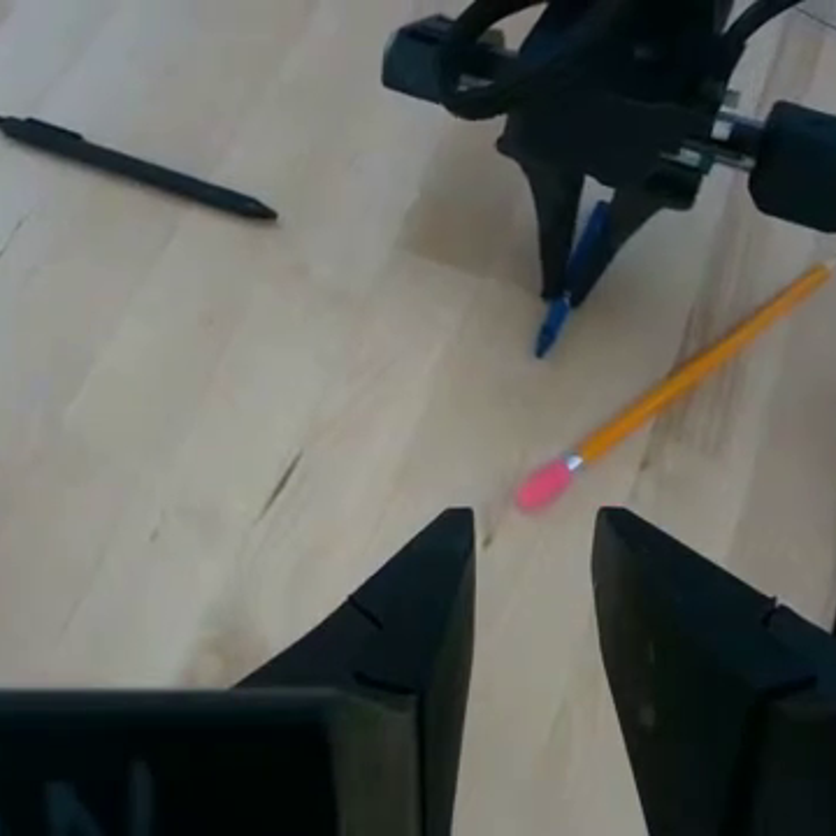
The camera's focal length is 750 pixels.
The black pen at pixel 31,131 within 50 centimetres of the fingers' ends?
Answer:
Yes
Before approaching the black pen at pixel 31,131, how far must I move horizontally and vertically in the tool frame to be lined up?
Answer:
Left: 21.8 centimetres, up: 6.6 centimetres
